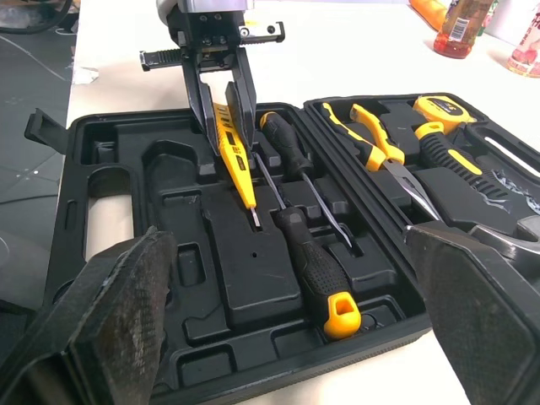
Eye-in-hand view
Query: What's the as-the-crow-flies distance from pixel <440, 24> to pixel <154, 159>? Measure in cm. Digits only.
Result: 68.0
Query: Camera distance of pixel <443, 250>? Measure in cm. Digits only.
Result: 7.9
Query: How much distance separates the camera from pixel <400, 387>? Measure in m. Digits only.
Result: 0.164
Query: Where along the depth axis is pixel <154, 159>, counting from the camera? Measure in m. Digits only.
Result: 0.262
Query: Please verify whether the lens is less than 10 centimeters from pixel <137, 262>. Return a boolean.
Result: True
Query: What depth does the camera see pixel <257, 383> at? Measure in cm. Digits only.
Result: 13.8
